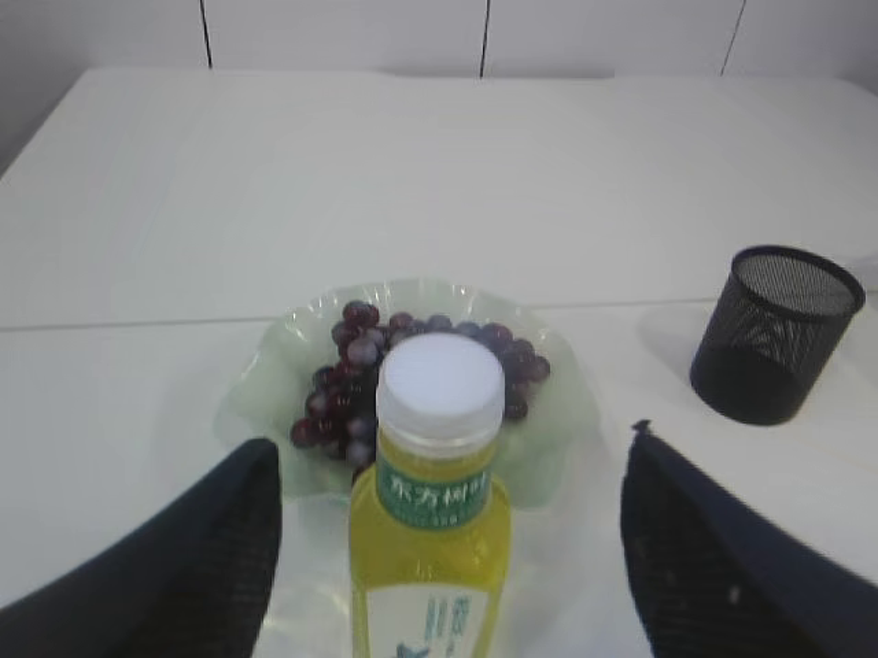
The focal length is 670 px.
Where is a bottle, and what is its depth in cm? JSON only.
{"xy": [431, 527], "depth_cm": 22.9}
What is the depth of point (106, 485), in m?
0.41
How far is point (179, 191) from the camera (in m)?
0.70
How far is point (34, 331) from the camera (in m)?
0.52
